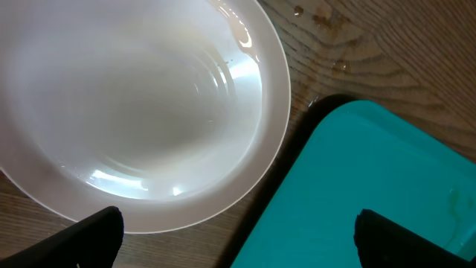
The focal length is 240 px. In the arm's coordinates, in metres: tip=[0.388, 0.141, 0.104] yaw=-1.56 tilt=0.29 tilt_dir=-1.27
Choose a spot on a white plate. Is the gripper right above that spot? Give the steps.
White plate: at (146, 92)
Going straight down, the gripper lands at: (200, 128)
Offset right in the picture ≈ -0.038 m
Offset up in the picture ≈ 0.030 m
Picture right, in the arm's axes = (cos(yaw), sin(yaw)) = (cos(-1.56), sin(-1.56)) = (0.011, -1.000)
Picture up, in the arm's axes = (-sin(yaw), cos(yaw)) = (1.000, 0.011)
Move = offset right × picture right + offset up × picture up = -0.038 × (0.011, -1.000) + 0.030 × (1.000, 0.011) = (0.030, 0.038) m
Goal = tip + move = (0.388, 0.141) + (0.030, 0.038) = (0.418, 0.179) m
Length of the move = √(0.030² + 0.038²) = 0.048 m
Lined up (within 0.02 m)? 0.048 ≥ 0.02, so no
